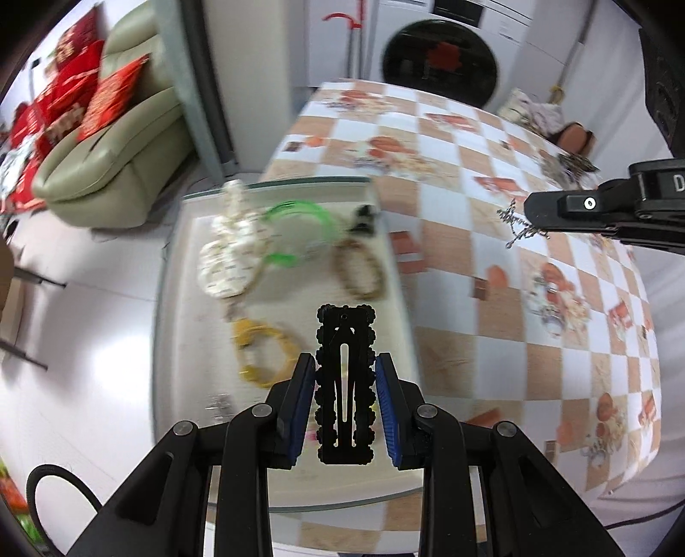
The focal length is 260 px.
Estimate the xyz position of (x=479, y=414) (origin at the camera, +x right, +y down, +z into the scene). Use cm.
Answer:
(12.3, 11.2, 20.2)

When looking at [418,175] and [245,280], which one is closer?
[245,280]

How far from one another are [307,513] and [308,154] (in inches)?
15.77

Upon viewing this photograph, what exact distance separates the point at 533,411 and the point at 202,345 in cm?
33.0

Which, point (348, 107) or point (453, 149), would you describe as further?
point (348, 107)

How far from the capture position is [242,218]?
210 mm

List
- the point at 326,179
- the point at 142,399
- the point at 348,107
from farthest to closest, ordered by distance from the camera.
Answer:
the point at 142,399 → the point at 348,107 → the point at 326,179

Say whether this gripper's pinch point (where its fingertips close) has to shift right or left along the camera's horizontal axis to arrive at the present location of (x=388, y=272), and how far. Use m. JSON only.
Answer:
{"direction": "right", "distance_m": 0.038}

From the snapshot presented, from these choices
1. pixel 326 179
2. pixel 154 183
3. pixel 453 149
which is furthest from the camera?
pixel 154 183

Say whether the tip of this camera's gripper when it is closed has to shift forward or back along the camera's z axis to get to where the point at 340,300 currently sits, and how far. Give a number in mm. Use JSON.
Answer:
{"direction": "forward", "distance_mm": 103}

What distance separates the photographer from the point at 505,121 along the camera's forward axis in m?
0.424

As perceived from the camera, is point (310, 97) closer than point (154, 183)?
No

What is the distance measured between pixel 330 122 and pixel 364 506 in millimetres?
486

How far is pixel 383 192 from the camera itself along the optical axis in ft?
0.980

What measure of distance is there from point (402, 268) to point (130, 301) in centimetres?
104.1

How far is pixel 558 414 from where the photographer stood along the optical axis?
0.200 meters

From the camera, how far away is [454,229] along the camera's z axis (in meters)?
0.283

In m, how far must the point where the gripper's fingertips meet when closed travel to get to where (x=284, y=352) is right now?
0.095

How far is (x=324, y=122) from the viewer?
1.168 feet

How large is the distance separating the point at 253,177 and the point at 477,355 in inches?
44.67

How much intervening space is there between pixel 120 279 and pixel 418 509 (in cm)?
122.3

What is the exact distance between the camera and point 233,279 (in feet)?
0.675

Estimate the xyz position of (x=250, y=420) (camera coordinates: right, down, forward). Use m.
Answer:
(-0.030, 0.040, 0.072)

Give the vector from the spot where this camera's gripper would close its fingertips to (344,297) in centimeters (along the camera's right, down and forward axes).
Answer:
(-0.1, -3.1, 10.5)

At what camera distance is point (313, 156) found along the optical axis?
12.53 inches

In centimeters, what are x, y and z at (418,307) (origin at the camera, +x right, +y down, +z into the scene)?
(6.9, 1.3, 24.2)

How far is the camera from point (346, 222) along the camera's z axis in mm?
270
